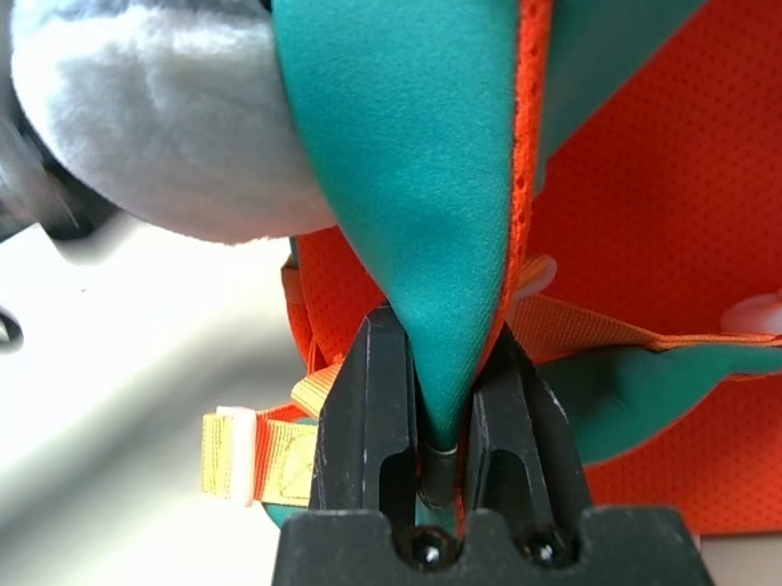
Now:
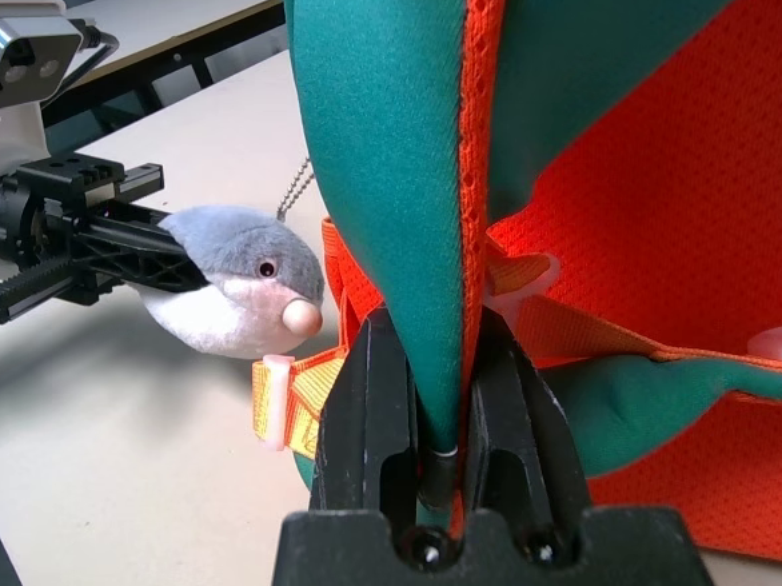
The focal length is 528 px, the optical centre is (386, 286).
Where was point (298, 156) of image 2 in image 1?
hidden
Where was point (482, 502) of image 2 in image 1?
on the gripper
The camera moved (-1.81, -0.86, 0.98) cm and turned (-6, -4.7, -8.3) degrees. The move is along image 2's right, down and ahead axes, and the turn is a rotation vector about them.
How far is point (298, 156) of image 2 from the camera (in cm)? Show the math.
In image 1: hidden, so can't triangulate
Depth by eye ≈ 49.8 cm
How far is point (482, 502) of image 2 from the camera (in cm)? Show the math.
In image 1: it moves with the camera, so can't triangulate
Depth by eye ≈ 8.6 cm
